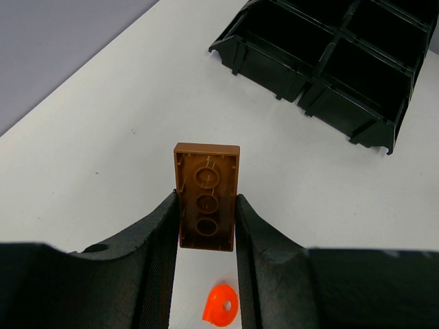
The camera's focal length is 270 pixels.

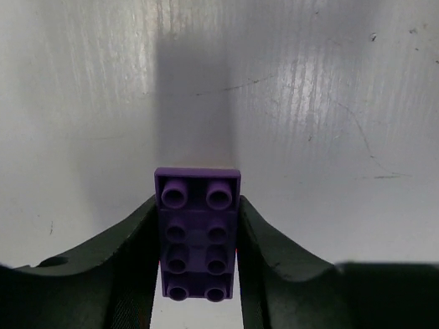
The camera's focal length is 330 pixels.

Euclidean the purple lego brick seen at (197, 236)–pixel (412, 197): 11.4 cm
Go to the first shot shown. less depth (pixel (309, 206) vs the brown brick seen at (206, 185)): the brown brick seen at (206, 185)
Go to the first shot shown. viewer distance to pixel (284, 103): 47.0 cm
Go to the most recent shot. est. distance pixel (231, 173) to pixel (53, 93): 8.8 cm
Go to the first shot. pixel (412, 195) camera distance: 44.3 cm
